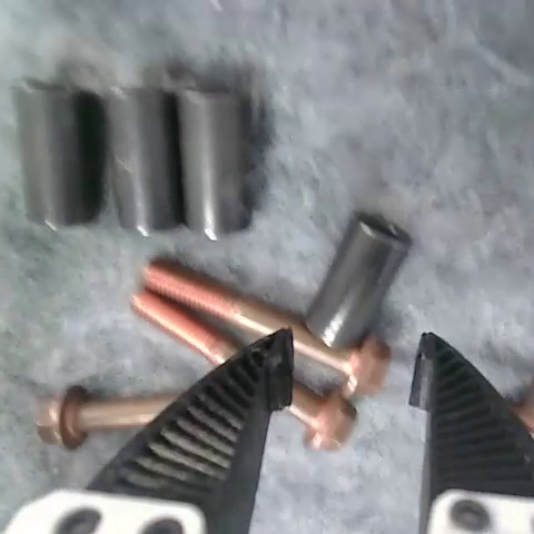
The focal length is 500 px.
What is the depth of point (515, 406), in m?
0.164
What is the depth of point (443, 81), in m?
0.132
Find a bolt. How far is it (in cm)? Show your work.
Position in the image: (365, 364)
Opposite edges: (146, 287), (385, 375)
Size in pixels = sqrt((385 - 146)**2 + (375 - 287)**2) = 255 px
Physical size ~ 8.1 cm
Depth = focal length * physical size / size in pixels = 500 * 8.1 / 255 = 15.9 cm
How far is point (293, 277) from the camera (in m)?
0.157
